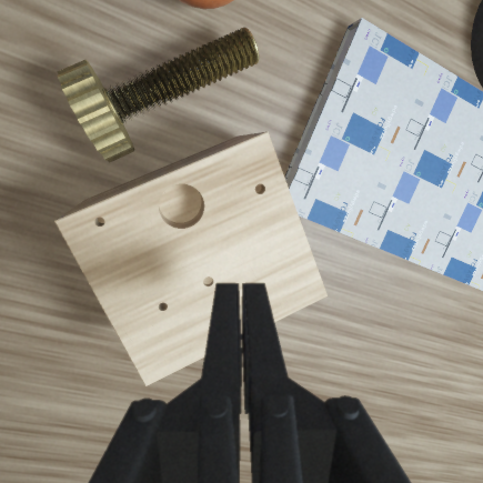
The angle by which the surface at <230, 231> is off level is 0°.
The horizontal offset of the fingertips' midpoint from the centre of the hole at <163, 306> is 3 cm.
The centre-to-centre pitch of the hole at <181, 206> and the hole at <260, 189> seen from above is 4 cm.
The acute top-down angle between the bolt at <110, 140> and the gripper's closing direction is 25°.
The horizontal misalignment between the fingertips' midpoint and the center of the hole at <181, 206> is 4 cm.
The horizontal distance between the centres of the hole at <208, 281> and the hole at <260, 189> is 5 cm.
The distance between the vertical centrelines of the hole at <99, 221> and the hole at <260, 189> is 7 cm.
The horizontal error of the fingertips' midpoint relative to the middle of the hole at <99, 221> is 6 cm.
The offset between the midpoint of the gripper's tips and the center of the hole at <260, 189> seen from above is 4 cm.
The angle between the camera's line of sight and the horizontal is 71°.
